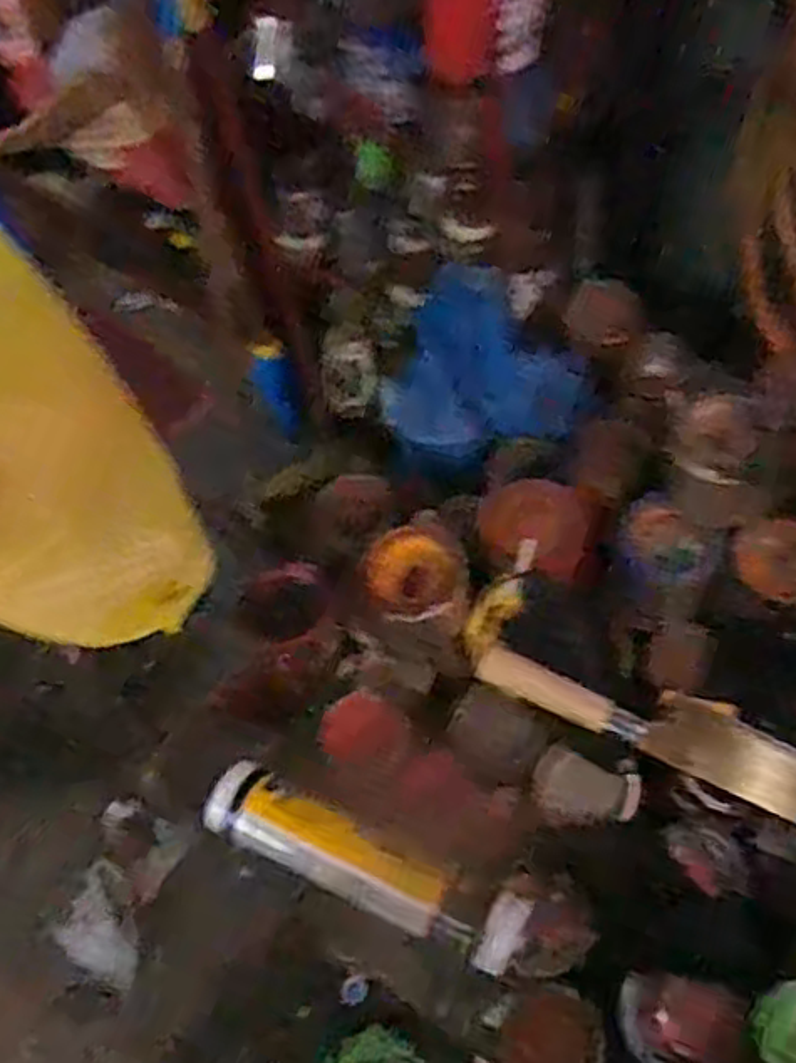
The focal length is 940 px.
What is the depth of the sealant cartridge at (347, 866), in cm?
60.3
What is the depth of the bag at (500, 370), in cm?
85.0
